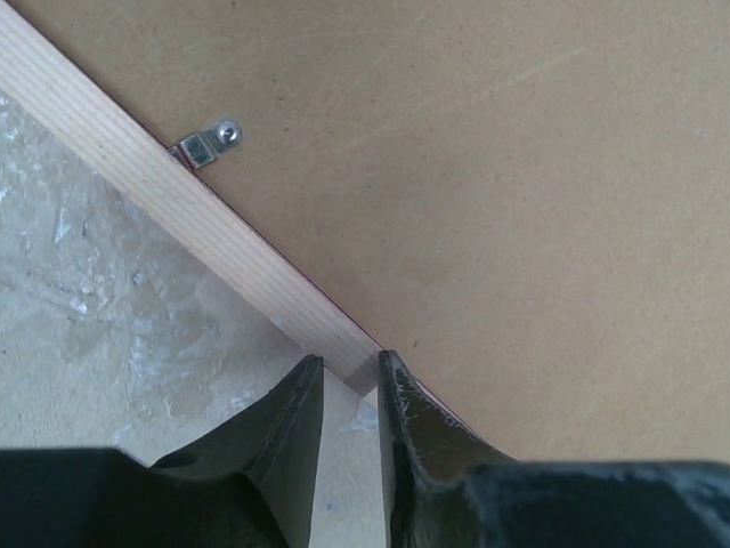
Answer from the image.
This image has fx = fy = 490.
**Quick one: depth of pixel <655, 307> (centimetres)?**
19.4

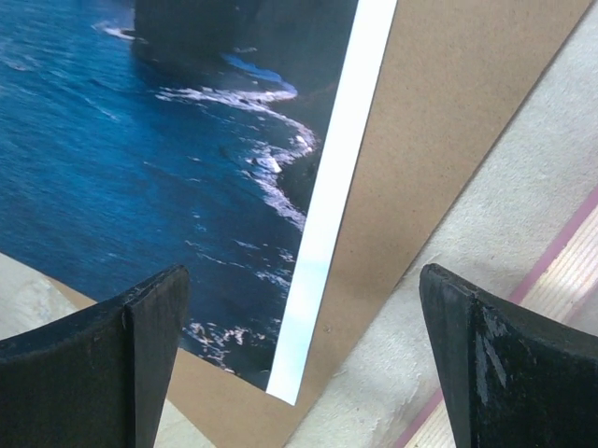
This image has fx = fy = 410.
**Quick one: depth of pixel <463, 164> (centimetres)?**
16.0

